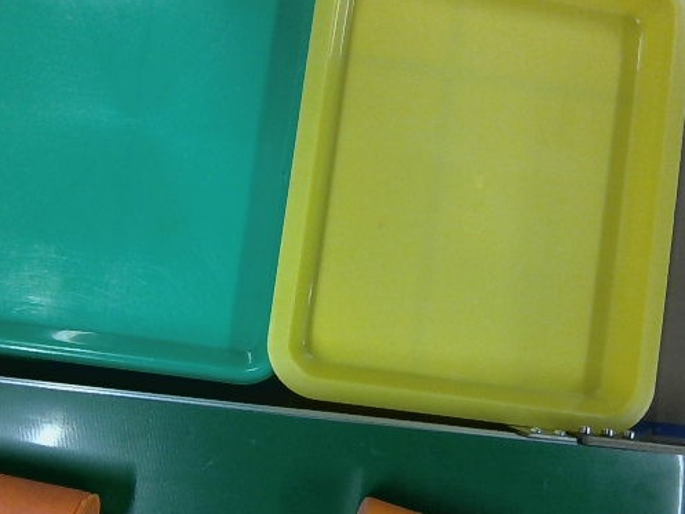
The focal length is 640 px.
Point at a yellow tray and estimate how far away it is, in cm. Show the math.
Location: (478, 225)
Edges: (294, 165), (673, 207)
Size in pixels = √((673 − 294)² + (207 − 165)²) = 381 px
Real size ≈ 25.8 cm
Depth = focal length × real size / size in pixels = 640 × 25.8 / 381 = 43.3 cm
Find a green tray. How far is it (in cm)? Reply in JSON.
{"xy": [110, 121], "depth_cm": 43.8}
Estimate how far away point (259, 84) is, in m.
0.447
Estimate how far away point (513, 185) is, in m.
0.458
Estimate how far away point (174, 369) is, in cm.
41.3
